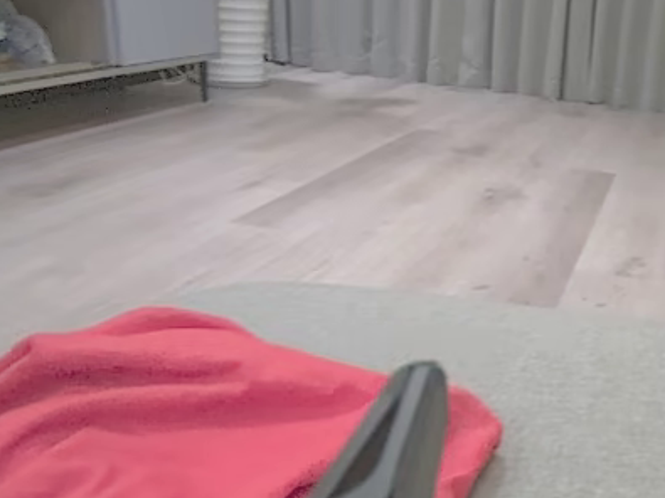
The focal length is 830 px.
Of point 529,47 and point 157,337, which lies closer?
point 157,337

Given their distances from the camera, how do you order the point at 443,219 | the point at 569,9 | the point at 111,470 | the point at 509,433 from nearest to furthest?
the point at 111,470
the point at 509,433
the point at 443,219
the point at 569,9

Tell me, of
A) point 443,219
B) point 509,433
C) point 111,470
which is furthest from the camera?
point 443,219

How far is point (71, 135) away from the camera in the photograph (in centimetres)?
255.0

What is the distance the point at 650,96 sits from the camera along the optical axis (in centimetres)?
345.2

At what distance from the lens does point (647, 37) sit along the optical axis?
11.151 feet

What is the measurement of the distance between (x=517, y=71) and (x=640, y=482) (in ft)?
11.634

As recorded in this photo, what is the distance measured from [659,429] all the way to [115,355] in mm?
213

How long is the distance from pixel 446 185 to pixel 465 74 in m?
1.738

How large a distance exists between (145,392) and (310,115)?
8.942ft

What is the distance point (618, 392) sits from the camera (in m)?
0.364

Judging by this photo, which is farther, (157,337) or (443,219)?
(443,219)

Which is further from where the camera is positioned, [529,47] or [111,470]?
[529,47]

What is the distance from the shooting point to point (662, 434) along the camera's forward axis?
1.063 feet

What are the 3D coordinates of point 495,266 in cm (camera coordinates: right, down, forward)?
(30.8, 3.1, 159.6)

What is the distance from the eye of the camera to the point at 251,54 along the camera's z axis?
3.388 meters

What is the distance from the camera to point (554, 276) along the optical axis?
5.070 feet

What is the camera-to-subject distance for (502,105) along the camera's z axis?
3348mm

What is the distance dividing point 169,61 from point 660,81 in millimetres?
1948

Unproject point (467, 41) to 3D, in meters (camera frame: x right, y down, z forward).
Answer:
(0.586, -0.920, 3.715)

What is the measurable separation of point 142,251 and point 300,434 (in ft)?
4.633

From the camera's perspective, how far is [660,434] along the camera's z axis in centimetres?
32.4

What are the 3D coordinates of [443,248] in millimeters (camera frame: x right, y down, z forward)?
(220, -4, 1690)
